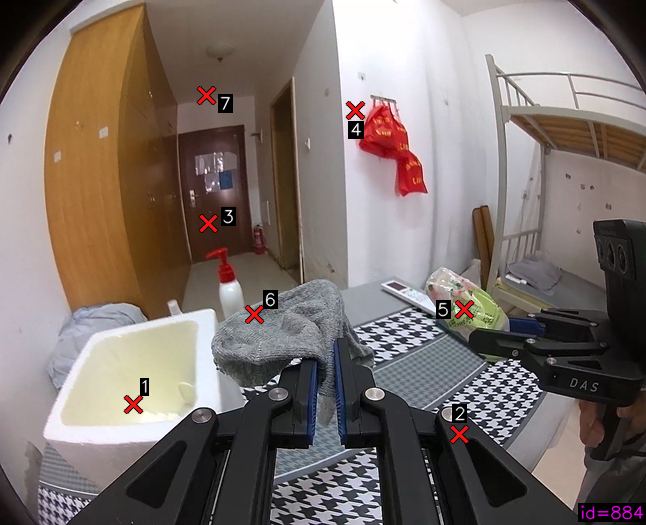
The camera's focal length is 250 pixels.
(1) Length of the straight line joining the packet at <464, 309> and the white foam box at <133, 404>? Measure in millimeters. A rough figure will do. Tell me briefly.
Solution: approx 387 mm
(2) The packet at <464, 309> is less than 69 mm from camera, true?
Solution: nope
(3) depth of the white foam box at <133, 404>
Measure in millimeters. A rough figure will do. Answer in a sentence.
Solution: The camera is 224 mm from the white foam box at <133, 404>.
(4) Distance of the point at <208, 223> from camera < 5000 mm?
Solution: yep
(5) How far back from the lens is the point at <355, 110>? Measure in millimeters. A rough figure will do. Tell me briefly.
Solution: Somewhere near 1199 mm.
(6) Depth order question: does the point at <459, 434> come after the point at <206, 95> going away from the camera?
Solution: nope
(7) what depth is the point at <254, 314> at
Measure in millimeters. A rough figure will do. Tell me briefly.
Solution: Approximately 123 mm.
